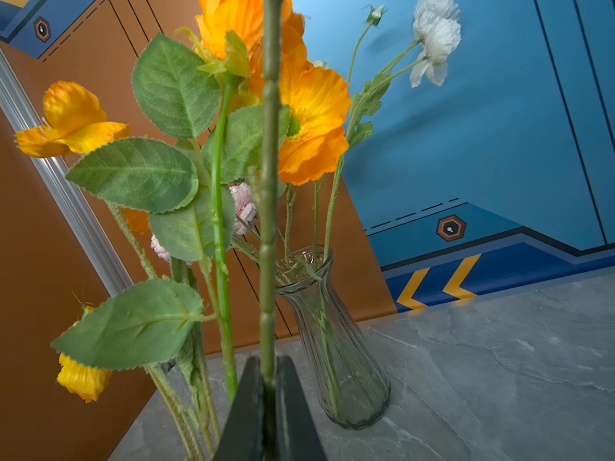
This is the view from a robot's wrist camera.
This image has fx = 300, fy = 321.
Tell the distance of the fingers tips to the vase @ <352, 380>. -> The vase @ <352, 380> is 36.6 centimeters away.
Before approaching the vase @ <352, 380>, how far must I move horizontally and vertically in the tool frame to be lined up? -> You'd move 11.3 centimeters to the right and 29.1 centimeters down.
